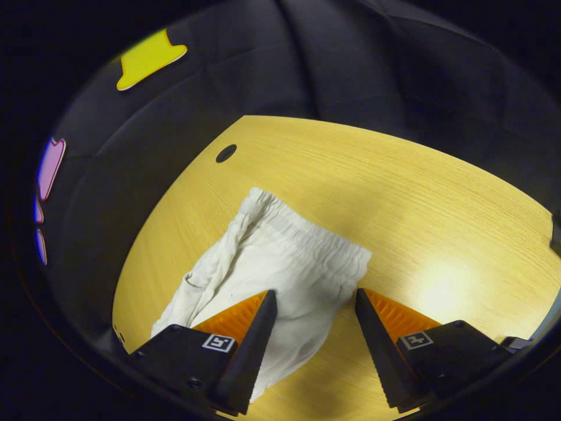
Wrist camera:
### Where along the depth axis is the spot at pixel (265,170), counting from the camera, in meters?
About 0.258 m.

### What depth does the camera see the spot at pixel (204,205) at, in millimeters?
304 mm, roughly.

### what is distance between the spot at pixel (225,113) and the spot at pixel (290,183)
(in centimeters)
I get 38.8 cm.

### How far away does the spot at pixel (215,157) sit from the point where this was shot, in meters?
Somewhere near 0.391 m.

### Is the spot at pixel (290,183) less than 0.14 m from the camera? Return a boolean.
false

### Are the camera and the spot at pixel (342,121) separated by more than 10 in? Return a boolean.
true

